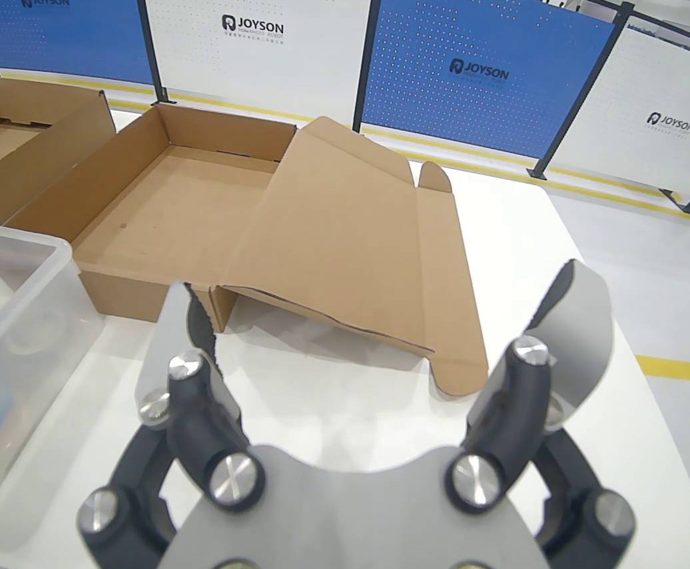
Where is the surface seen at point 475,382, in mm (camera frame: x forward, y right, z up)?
(293, 121, -92)

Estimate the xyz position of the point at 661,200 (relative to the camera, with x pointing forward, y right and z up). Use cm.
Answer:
(231.1, 258.8, 67.6)

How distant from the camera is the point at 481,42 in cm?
179.8

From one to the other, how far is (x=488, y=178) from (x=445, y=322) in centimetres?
35.9

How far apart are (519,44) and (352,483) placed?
2.530 meters

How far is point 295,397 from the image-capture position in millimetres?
281

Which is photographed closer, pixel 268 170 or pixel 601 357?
pixel 601 357

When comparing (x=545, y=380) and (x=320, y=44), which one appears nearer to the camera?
(x=545, y=380)

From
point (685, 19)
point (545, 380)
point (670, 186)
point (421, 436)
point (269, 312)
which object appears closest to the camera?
point (545, 380)

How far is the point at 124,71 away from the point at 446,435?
306.5 cm

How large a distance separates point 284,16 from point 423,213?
2155 mm

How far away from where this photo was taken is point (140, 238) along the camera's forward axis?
1.222 feet

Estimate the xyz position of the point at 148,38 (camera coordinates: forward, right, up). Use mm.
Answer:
(2022, -1337, 1666)

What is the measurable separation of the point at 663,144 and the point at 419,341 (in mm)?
3035

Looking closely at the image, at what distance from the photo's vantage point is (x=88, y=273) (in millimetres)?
267

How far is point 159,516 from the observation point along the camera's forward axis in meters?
0.075

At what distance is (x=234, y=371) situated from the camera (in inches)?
11.39

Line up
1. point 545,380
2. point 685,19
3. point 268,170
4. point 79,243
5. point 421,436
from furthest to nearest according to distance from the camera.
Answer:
point 685,19 > point 268,170 > point 79,243 > point 421,436 > point 545,380

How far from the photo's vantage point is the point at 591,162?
2.230 m

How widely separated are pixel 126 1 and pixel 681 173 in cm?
415.7

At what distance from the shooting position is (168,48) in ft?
6.765

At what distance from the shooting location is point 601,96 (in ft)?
6.191

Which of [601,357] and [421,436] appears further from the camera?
[421,436]
